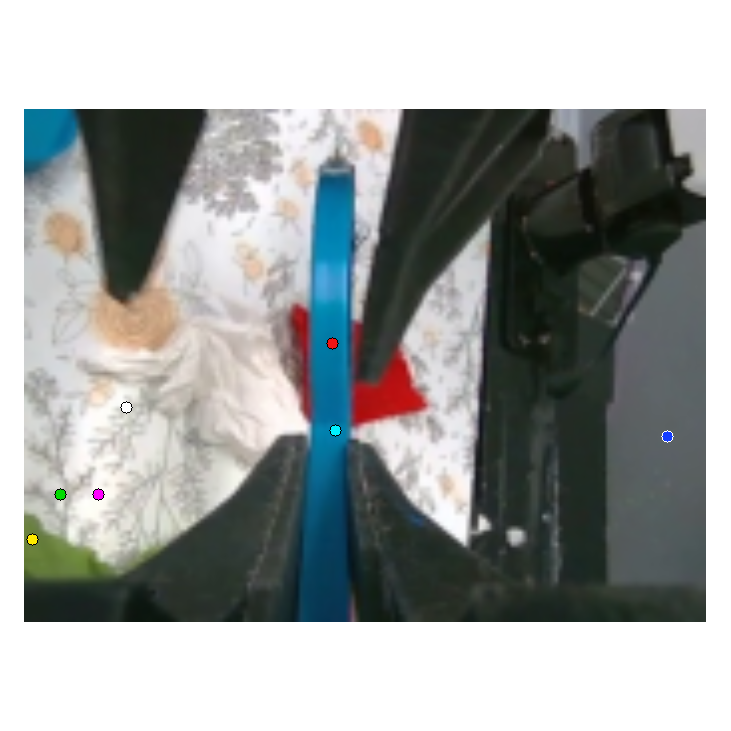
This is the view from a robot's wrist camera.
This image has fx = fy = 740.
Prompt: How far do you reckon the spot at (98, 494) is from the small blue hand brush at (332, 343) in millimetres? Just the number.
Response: 254

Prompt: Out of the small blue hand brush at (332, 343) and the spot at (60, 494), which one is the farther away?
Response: spot at (60, 494)

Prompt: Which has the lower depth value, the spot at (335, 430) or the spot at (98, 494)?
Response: spot at (335, 430)

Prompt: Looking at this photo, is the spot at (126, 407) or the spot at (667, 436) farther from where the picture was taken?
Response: spot at (667, 436)

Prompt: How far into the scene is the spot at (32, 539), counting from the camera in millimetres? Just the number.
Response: 315

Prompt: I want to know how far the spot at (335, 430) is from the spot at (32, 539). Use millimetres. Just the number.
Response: 232

